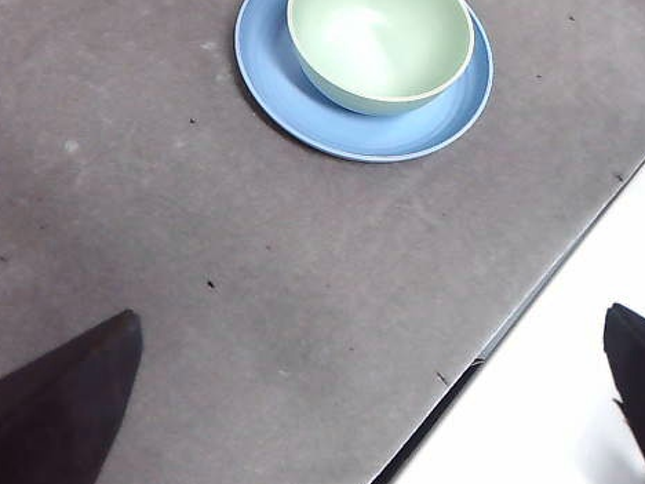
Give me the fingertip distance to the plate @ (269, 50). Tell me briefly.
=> About 0.381 meters straight-line.
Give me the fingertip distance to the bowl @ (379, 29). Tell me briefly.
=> About 0.403 meters straight-line.
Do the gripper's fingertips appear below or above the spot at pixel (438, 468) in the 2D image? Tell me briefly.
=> The gripper's fingertips appear above the spot at pixel (438, 468) in the 2D image.
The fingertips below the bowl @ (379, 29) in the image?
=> Yes.
